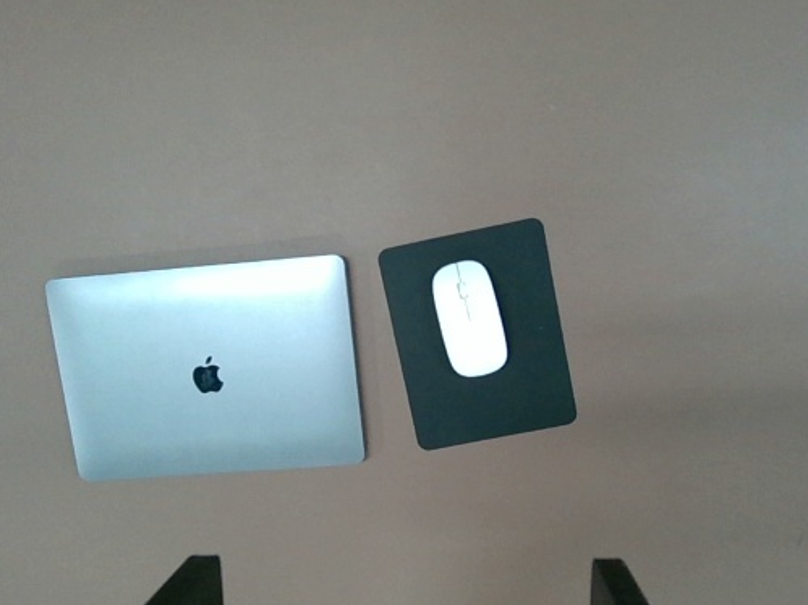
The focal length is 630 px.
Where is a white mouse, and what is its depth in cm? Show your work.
Location: (463, 291)
Edges: (456, 262), (482, 374)
Apparent size = sqrt((482 - 456)**2 + (374 - 262)**2) = 115 px
True size ~ 11.1 cm
Depth = focal length * true size / apparent size = 630 * 11.1 / 115 = 60.8 cm
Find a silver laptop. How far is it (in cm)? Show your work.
Location: (201, 371)
Edges: (63, 383), (354, 358)
Apparent size = sqrt((354 - 63)**2 + (383 - 358)**2) = 292 px
True size ~ 30.3 cm
Depth = focal length * true size / apparent size = 630 * 30.3 / 292 = 65.4 cm
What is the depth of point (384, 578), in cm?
67.1
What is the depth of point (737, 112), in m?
0.590
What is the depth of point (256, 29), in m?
0.591
